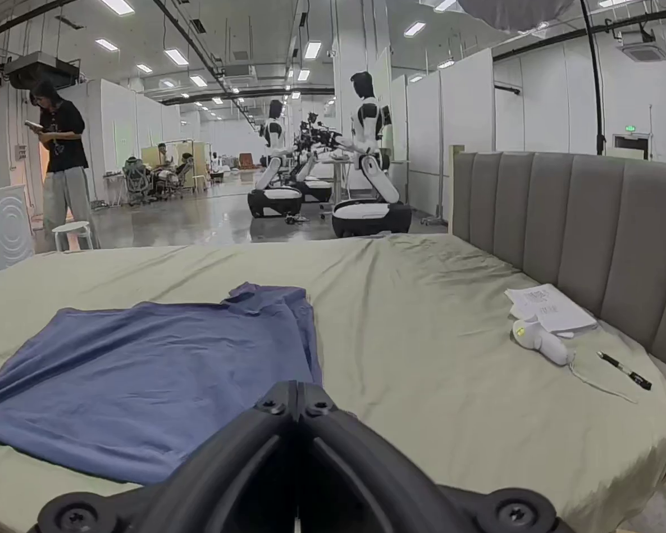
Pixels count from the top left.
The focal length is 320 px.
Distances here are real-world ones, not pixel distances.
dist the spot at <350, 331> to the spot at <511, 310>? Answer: about 0.36 m
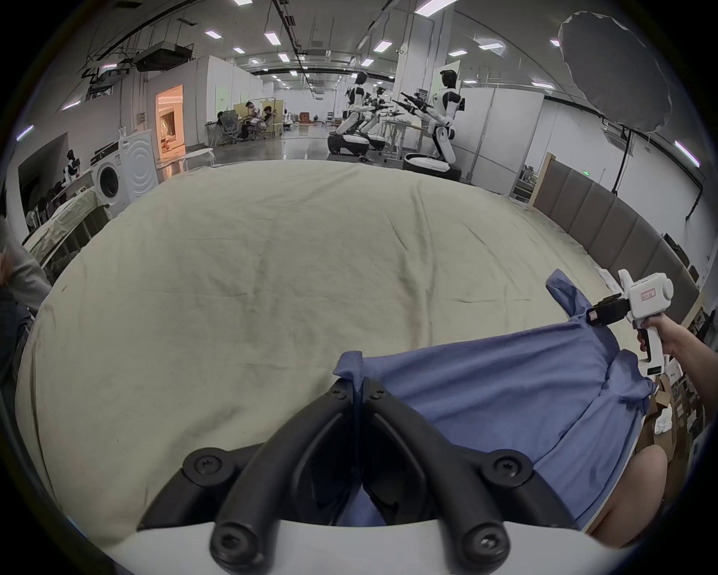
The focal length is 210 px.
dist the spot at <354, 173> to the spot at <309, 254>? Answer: about 0.48 m
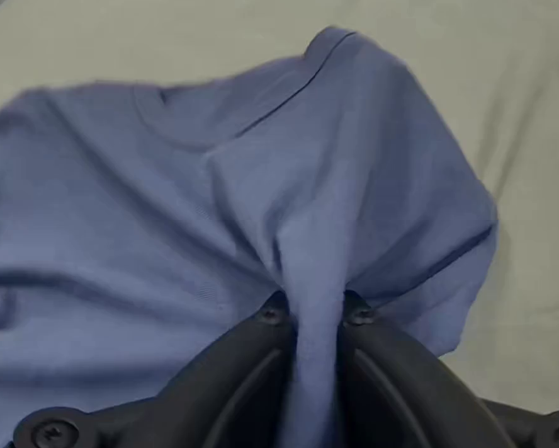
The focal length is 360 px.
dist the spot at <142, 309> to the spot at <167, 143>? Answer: about 0.08 m
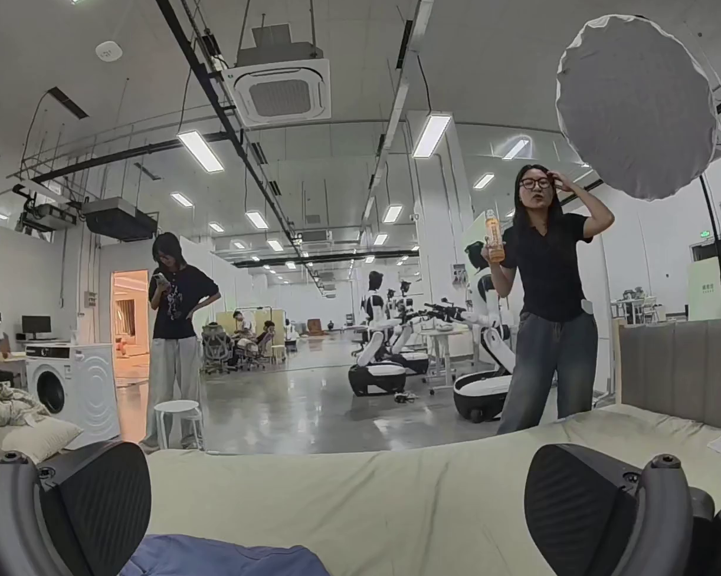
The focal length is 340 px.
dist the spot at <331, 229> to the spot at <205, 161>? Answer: about 4.67 m
